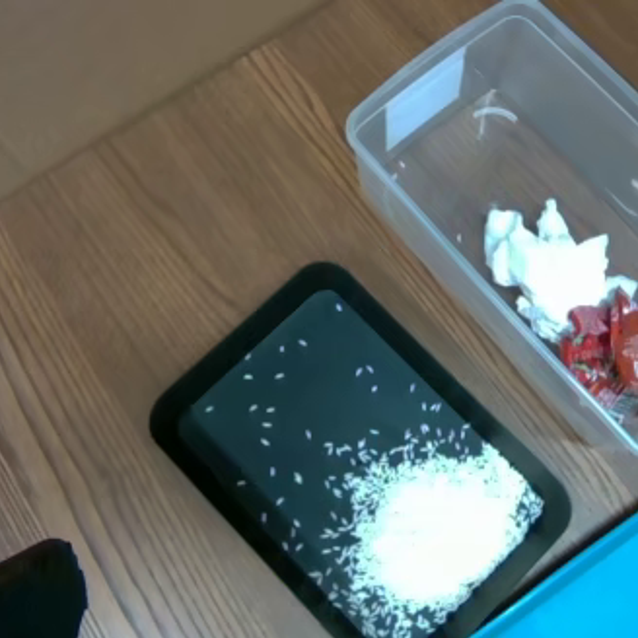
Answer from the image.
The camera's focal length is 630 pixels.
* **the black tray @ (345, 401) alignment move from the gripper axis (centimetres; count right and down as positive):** -3.0, 18.0
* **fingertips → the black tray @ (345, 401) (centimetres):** 40.1
